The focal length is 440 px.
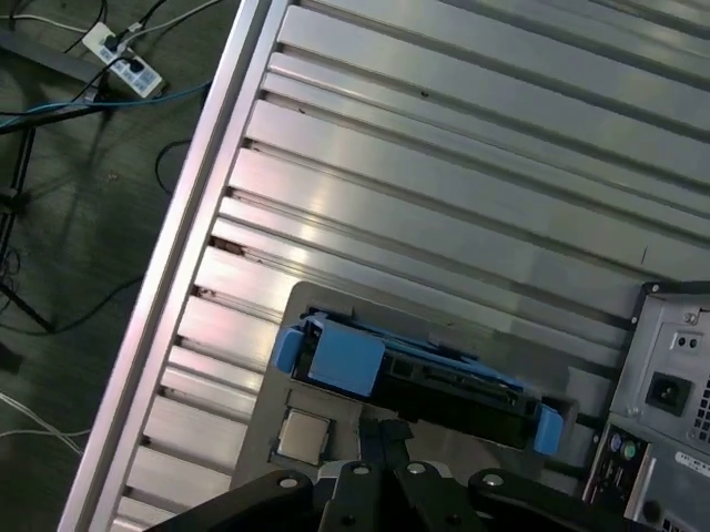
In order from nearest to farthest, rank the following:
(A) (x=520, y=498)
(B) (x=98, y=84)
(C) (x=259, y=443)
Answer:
(A) (x=520, y=498) < (C) (x=259, y=443) < (B) (x=98, y=84)

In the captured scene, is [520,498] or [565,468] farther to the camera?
[565,468]

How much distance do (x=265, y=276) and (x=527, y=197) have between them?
21.0 cm

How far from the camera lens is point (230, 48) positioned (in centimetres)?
33.9

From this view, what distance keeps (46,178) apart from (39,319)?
376mm

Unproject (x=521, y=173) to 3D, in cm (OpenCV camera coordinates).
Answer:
(13.1, -7.6, 34.0)

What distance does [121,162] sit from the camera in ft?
3.851

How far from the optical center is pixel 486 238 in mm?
338

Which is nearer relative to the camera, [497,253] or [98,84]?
[497,253]

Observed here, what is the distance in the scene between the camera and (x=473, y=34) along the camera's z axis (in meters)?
0.344

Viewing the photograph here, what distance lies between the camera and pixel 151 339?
1.112ft

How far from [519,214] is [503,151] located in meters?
0.051

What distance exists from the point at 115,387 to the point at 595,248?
0.381m

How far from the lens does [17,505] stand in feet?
3.790

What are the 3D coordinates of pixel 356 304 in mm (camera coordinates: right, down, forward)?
(3, 25, 326)

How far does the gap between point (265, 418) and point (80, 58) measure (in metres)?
1.280

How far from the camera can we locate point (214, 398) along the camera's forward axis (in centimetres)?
33.3

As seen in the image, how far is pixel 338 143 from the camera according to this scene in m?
0.340

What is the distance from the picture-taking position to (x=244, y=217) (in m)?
0.338

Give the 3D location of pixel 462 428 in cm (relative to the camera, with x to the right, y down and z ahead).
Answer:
(4.5, 6.4, 17.9)

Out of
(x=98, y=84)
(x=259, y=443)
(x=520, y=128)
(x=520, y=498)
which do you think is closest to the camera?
(x=520, y=498)

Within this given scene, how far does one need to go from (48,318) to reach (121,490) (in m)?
1.045

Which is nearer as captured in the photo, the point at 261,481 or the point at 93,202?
the point at 261,481
